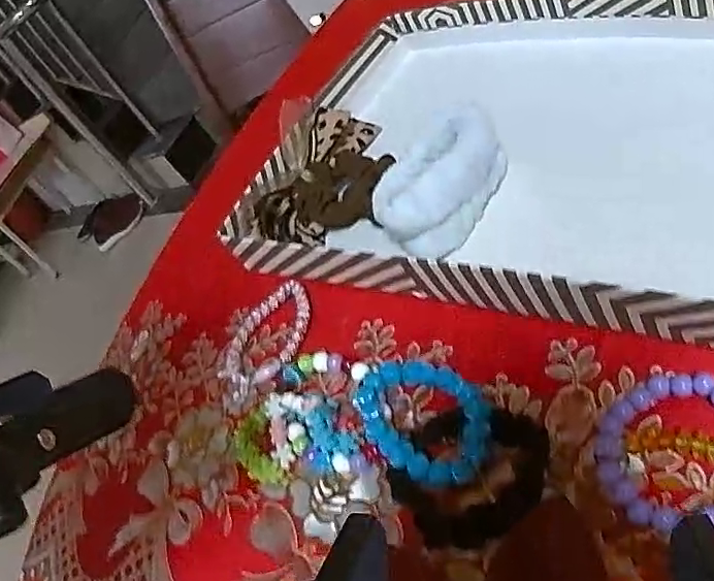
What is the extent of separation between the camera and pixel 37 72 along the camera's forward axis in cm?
202.3

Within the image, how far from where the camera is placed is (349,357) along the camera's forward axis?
0.320 metres

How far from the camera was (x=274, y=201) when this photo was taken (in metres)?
0.372

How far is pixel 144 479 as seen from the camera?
0.352 m

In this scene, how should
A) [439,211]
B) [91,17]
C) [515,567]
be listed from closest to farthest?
[515,567], [439,211], [91,17]

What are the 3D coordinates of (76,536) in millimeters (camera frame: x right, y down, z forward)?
(-189, 146, 361)

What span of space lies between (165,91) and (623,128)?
238.6 centimetres

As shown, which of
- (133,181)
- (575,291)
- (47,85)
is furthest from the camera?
(133,181)

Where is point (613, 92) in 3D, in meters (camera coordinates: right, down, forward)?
(0.143, -0.120, 0.340)

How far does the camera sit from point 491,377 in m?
0.270

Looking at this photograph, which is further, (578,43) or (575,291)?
(578,43)

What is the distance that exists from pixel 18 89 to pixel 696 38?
2.751 meters

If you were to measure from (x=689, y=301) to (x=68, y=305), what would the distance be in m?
2.482

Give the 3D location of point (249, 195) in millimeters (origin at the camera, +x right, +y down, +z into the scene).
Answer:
(-69, -60, 397)

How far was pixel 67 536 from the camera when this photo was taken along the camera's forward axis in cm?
36.7

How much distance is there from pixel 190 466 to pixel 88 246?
2474 millimetres

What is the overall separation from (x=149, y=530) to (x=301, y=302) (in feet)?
0.507

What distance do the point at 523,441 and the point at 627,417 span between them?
0.043m

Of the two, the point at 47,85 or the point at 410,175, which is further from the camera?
the point at 47,85

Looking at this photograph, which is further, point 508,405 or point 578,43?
point 578,43

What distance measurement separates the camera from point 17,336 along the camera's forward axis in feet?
8.141

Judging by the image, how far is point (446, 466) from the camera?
0.243 m

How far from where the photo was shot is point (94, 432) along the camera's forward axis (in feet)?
0.565
